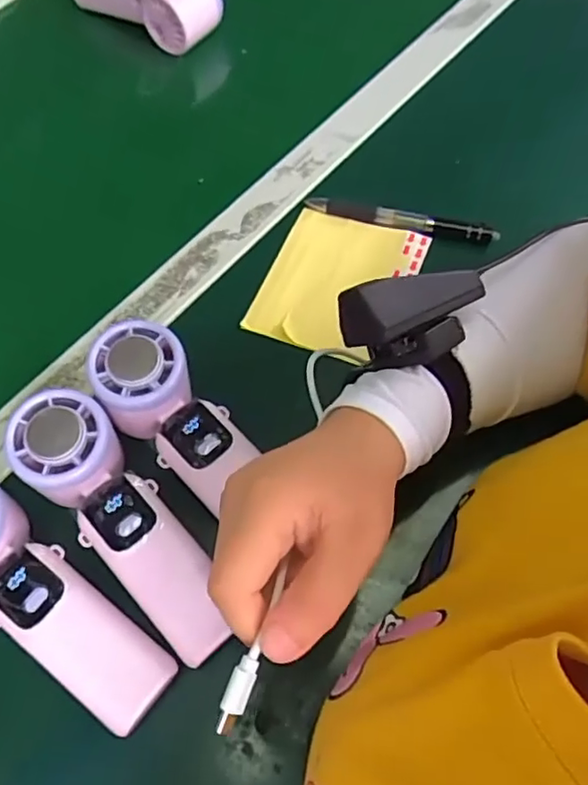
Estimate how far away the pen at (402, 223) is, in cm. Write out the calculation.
Edge pixels: (304, 204), (498, 238)
True span across the line of sight: about 14.4 cm
Span in pixels = sqrt((498 - 304)^2 + (238 - 204)^2) = 197 px
Focal length: about 600 px
Distance = focal length * true span / span in pixels = 600 * 14.4 / 197 = 43.9 cm
